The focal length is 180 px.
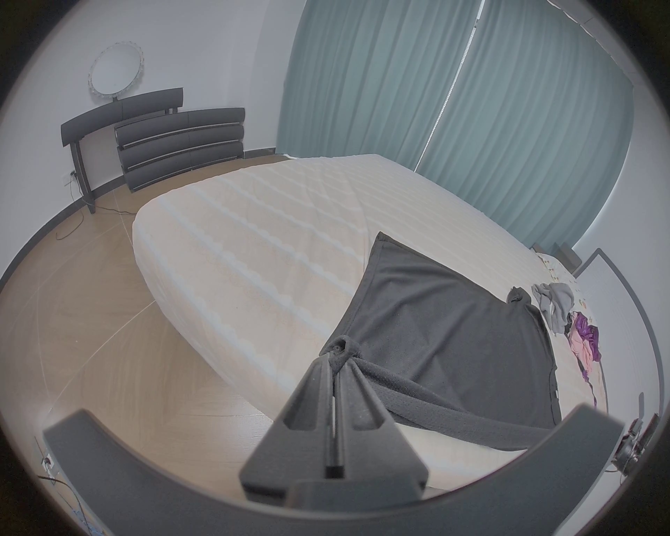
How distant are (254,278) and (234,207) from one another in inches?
7.61

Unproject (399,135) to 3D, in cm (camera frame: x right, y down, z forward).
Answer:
(55.0, -113.7, 128.2)

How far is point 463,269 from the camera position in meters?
0.399

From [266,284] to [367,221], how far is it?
11.08 inches

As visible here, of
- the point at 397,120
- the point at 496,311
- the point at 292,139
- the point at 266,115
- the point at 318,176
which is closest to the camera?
the point at 496,311

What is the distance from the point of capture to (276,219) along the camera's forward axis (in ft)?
1.114

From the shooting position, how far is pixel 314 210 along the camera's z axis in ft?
1.293

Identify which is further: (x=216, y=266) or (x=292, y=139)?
(x=292, y=139)

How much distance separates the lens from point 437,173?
4.241ft

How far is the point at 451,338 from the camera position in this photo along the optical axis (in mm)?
244

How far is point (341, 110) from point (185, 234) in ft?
6.171

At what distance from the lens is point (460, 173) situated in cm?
119.3

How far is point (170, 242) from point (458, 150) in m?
1.774

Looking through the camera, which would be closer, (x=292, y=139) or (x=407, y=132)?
(x=407, y=132)

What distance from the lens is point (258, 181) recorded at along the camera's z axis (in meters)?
0.426

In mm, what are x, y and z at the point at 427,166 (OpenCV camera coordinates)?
(784, -859, 1305)

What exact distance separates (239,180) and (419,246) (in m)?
0.480

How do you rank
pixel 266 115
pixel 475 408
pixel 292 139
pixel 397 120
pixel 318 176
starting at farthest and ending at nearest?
pixel 292 139
pixel 266 115
pixel 397 120
pixel 318 176
pixel 475 408

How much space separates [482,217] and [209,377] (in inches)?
61.40

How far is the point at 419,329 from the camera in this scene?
241 mm

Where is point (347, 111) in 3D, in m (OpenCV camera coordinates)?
(0.120, -1.482, 1.373)

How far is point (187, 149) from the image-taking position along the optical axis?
1126mm
